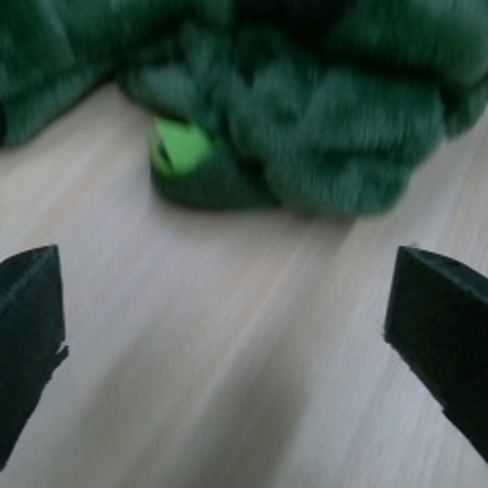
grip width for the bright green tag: 19 millimeters.
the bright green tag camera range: 142 millimeters.
